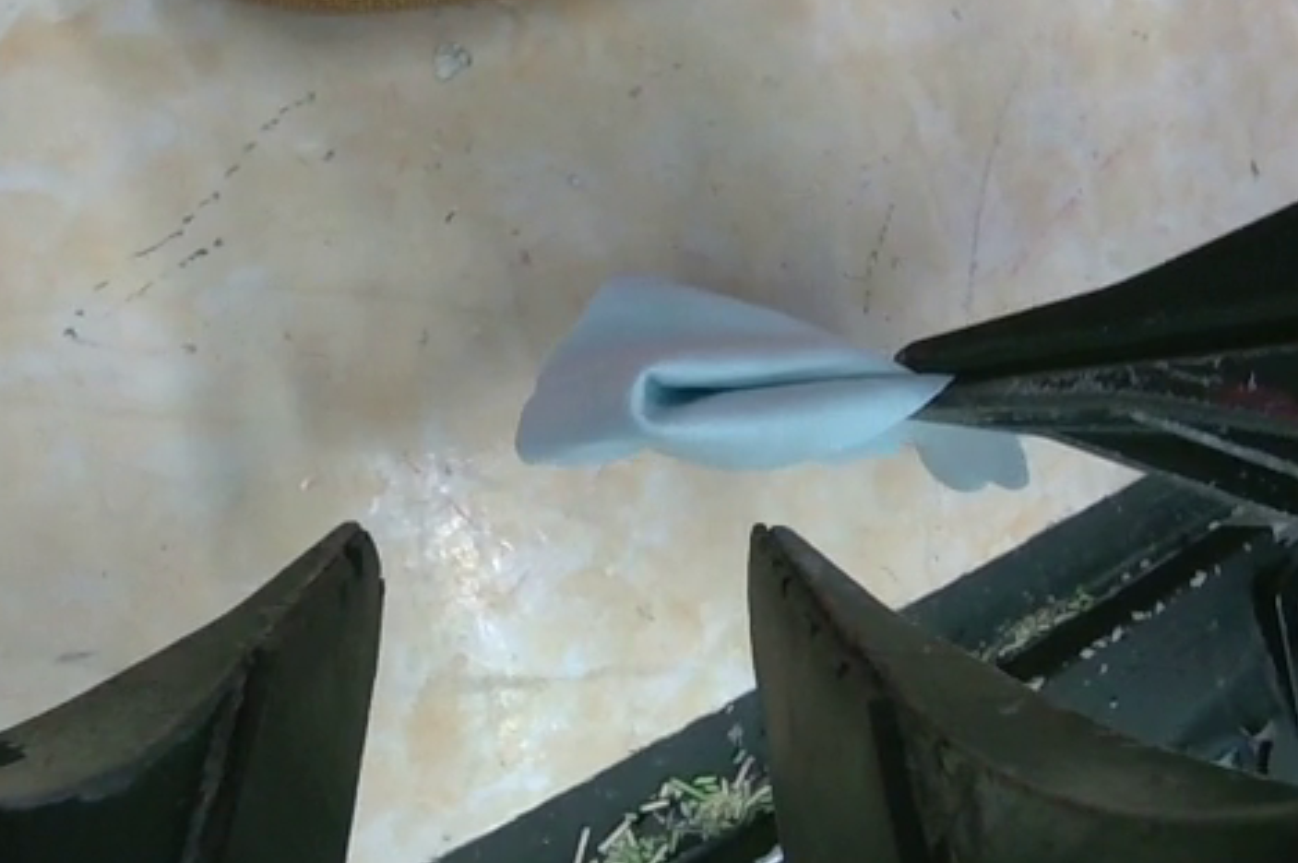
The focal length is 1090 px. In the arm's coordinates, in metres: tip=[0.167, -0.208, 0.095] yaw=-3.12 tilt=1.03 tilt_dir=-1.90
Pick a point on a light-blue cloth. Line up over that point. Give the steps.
Light-blue cloth: at (676, 372)
Going straight down, the gripper lands at: (370, 535)
Offset right in the picture ≈ 0.029 m
Offset up in the picture ≈ 0.028 m
Picture right, in the arm's axes = (cos(yaw), sin(yaw)) = (cos(-3.12), sin(-3.12)) = (-1.000, -0.022)
Picture up, in the arm's axes = (-sin(yaw), cos(yaw)) = (0.022, -1.000)
Move = offset right * picture right + offset up * picture up = 0.029 * (-1.000, -0.022) + 0.028 * (0.022, -1.000) = (-0.028, -0.029) m
New position = tip + move = (0.167, -0.208) + (-0.028, -0.029) = (0.139, -0.237) m
Length of the move = sqrt((-0.028)^2 + (-0.029)^2) = 0.040 m
Lined up before moving (within 0.02 m)? 0.040 >= 0.02, so no
